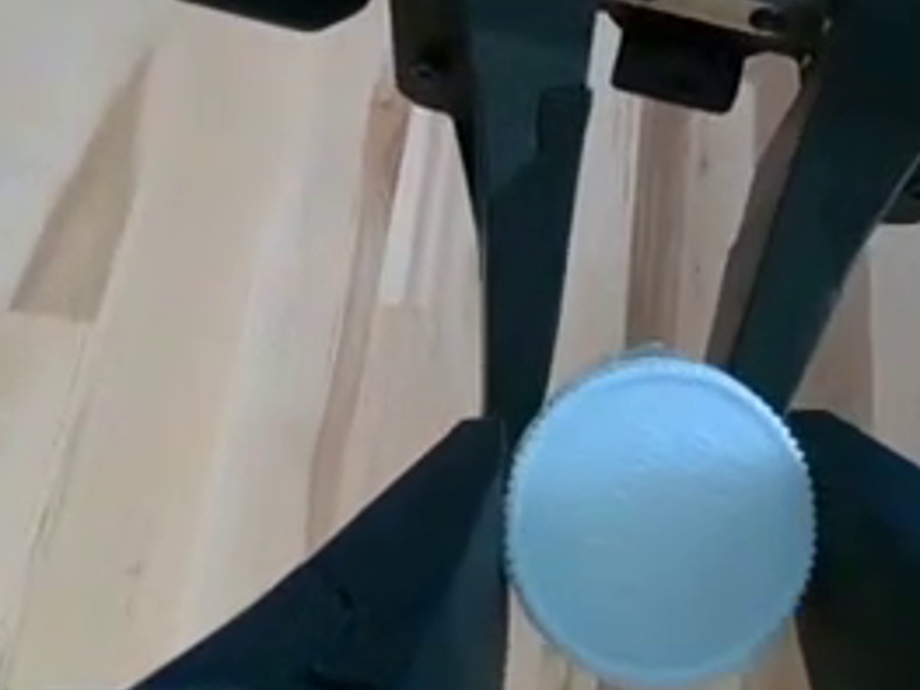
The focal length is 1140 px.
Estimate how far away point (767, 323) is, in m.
0.145
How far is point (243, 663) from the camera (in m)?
0.062
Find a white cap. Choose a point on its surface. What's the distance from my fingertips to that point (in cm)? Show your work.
Where the fingertips would meet: pixel (657, 460), depth ≈ 10.9 cm
White cap: pixel (659, 488), depth ≈ 9.3 cm
Ahead = object depth − fingertip depth = 9.3 − 10.9 = -1.6 cm
Right of the fingertips ≈ -0.1 cm
Down from the fingertips ≈ 0.0 cm
Total distance = √(ahead² + right² + down²) = √((-1.6)² + (-0.1)² + 0.0²) = 1.6 cm
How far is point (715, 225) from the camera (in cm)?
42.0
